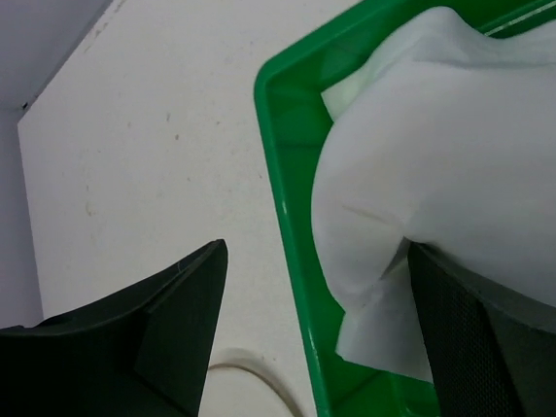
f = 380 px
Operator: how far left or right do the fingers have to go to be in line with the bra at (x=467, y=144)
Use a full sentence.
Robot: In the left-right direction, the bra at (x=467, y=144) is displaced from the claw by 5.4 centimetres right.
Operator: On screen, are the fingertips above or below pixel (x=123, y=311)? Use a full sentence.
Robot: The fingertips appear above pixel (x=123, y=311) in the photo.
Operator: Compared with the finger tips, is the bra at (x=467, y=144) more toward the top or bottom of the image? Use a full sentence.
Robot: The bra at (x=467, y=144) is closer to the top edge than the finger tips.
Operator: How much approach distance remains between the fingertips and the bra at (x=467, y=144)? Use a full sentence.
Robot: Ignoring sideways offset, the bra at (x=467, y=144) is ahead of the fingertips along the approach axis by 1.7 centimetres.
